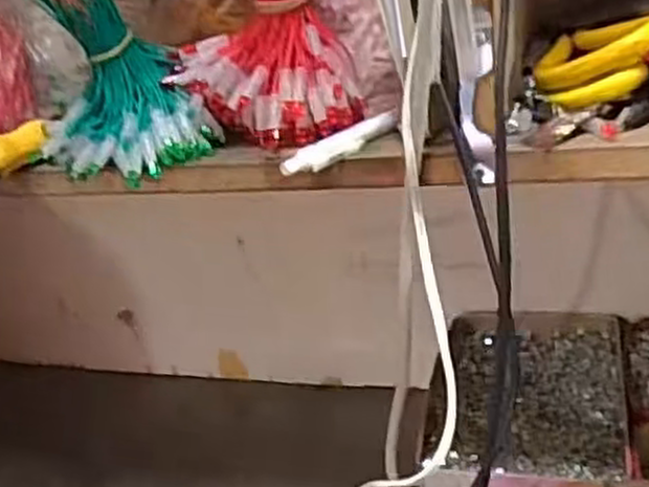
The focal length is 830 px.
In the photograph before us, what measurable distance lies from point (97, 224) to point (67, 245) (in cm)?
4.3

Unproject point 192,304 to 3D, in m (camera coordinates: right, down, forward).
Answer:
(-0.131, 0.060, 0.810)

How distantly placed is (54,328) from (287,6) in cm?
52.4

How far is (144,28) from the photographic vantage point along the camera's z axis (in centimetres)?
53.8

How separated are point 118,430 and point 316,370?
0.202 m

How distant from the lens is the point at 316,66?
441 millimetres

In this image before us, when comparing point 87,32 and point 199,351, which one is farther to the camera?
point 199,351

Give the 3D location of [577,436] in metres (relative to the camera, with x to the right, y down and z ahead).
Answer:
(0.178, 0.136, 0.593)

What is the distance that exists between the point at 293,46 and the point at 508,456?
0.312 metres

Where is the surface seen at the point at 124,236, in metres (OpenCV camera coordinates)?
(-0.196, -0.007, 0.804)

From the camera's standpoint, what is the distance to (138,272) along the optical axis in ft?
2.679

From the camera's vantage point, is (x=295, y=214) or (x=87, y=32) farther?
(x=295, y=214)

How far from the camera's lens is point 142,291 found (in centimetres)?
82.2

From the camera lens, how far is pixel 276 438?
72.4 cm

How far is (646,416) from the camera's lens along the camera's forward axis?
0.548m

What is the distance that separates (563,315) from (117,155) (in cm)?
42.0

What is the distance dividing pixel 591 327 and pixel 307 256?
254mm

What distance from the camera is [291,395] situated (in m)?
0.780

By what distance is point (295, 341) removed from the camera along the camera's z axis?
0.785m

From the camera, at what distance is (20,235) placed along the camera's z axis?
825 mm
